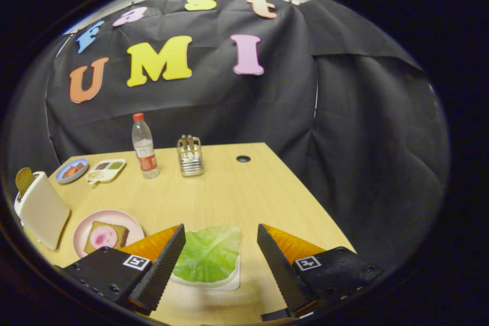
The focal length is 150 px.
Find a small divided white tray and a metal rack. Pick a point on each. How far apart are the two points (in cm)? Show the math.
Small divided white tray: pixel (106, 170), depth: about 46.1 cm
Metal rack: pixel (190, 156), depth: about 46.6 cm
Difference across the image: about 37.4 cm
Depth difference = 46.6 - 46.1 = 0.5 cm
Total distance = sqrt(difference across the image^2 + depth difference^2) = sqrt(37.4^2 + 0.5^2) = 37.4 cm
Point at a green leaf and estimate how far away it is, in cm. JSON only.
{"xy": [208, 253], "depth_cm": 21.7}
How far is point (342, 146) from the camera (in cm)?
60.6
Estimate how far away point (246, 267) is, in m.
0.205
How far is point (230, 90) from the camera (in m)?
0.717
